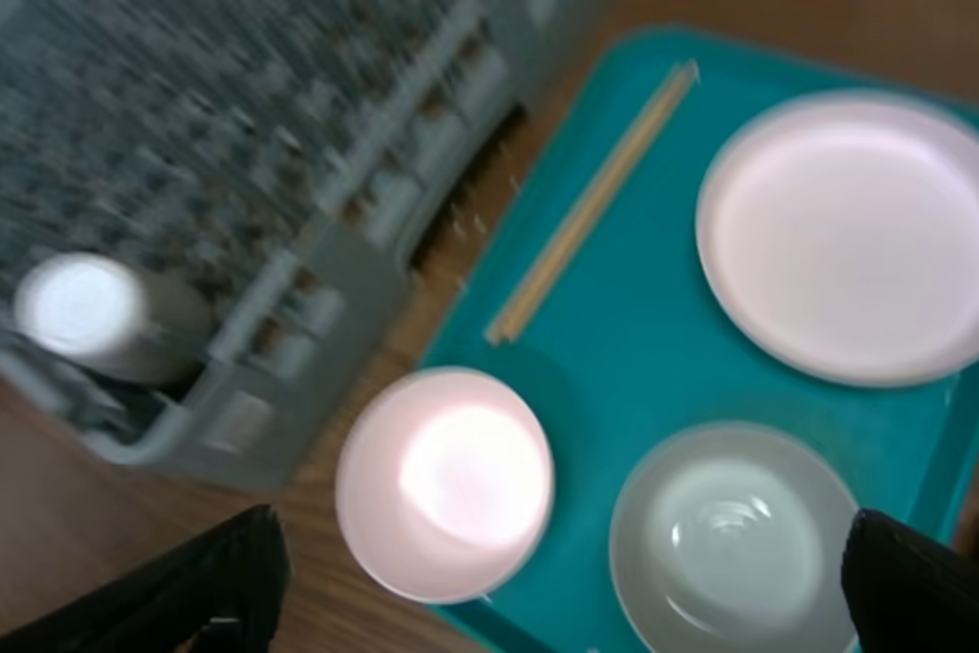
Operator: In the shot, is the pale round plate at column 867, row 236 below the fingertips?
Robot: No
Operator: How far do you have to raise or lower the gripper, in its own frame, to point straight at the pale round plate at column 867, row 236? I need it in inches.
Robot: Down 1.1 inches
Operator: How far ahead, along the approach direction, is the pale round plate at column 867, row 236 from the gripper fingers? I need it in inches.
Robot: 10.8 inches
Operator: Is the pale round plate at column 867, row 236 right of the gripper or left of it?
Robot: Right
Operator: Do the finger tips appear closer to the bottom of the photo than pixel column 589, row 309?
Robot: Yes
